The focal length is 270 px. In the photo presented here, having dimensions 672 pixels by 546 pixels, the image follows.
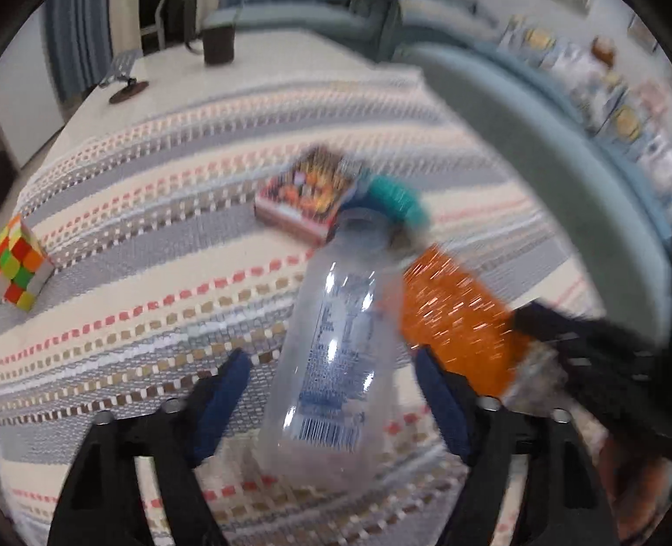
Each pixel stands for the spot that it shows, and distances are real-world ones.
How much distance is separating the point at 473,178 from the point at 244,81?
38.0cm

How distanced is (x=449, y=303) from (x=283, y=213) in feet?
0.428

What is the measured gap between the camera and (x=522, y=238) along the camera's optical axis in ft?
0.781

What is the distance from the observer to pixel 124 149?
21.9 centimetres

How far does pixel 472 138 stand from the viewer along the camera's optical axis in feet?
1.093

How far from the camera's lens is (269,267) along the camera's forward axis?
0.575 ft

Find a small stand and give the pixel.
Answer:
(125, 75)

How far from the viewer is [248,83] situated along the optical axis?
32.1cm

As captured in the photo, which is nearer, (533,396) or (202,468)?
(202,468)

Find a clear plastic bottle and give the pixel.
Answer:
(334, 342)

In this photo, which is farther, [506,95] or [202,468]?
[506,95]

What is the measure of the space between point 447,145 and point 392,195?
0.196 m

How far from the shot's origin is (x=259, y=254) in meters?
0.180

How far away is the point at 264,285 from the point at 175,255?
72 millimetres

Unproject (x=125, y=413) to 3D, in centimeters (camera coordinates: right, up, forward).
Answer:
(-12.9, -8.5, 10.9)

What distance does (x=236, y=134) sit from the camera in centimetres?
24.7

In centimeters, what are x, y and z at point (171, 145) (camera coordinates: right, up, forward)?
(-17.7, 14.0, 22.8)

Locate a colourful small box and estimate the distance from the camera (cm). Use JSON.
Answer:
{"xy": [308, 193], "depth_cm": 19.0}

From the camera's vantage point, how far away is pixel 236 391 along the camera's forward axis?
9.1 centimetres

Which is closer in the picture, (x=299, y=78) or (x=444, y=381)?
(x=444, y=381)
